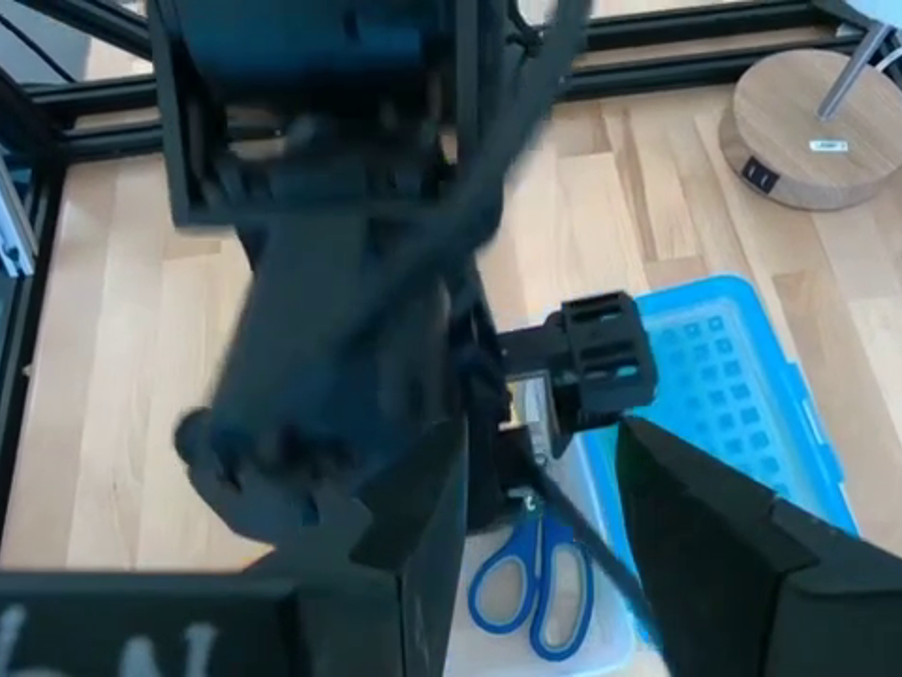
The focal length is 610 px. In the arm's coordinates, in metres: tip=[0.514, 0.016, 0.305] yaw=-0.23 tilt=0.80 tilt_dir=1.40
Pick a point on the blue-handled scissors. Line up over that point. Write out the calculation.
Blue-handled scissors: at (544, 535)
Spot straight below the gripper: (527, 567)
Gap right in the image ~ 0.012 m
Gap up in the image ~ 0.019 m
Image right, in the arm's axes = (cos(yaw), sin(yaw)) = (cos(-0.23), sin(-0.23)) = (0.974, -0.228)
Image up, in the arm's axes = (-sin(yaw), cos(yaw)) = (0.228, 0.974)
Move = gap right * image right + gap up * image up = 0.012 * (0.974, -0.228) + 0.019 * (0.228, 0.974) = (0.016, 0.016) m
New position = tip + move = (0.514, 0.016) + (0.016, 0.016) = (0.530, 0.032) m
Length of the move = sqrt(0.016**2 + 0.016**2) = 0.023 m
Lined up already (within 0.02 m)? 0.023 >= 0.02, so no
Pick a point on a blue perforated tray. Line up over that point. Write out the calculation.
Blue perforated tray: at (731, 401)
Spot straight below the gripper: (527, 567)
Gap right in the image ~ 0.142 m
Gap up in the image ~ 0.104 m
Image right, in the arm's axes = (cos(yaw), sin(yaw)) = (cos(-0.23), sin(-0.23)) = (0.974, -0.228)
Image up, in the arm's axes = (-sin(yaw), cos(yaw)) = (0.228, 0.974)
Move = gap right * image right + gap up * image up = 0.142 * (0.974, -0.228) + 0.104 * (0.228, 0.974) = (0.162, 0.069) m
New position = tip + move = (0.514, 0.016) + (0.162, 0.069) = (0.676, 0.085) m
Length of the move = sqrt(0.162**2 + 0.069**2) = 0.176 m
Lined up already (within 0.02 m)? 0.176 >= 0.02, so no
